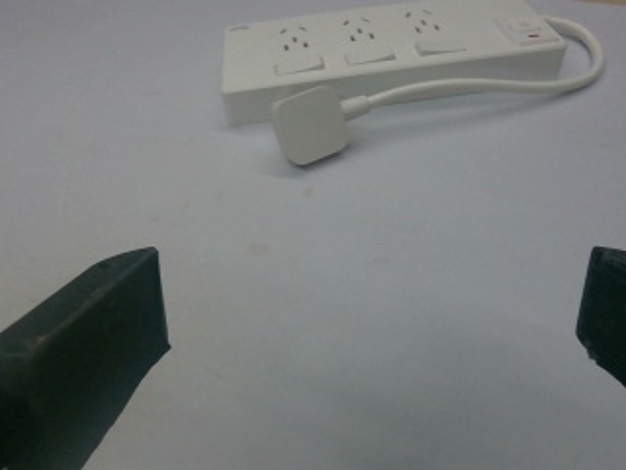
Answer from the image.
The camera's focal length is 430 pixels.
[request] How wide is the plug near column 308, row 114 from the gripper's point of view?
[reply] About 4 cm, judging by the image.
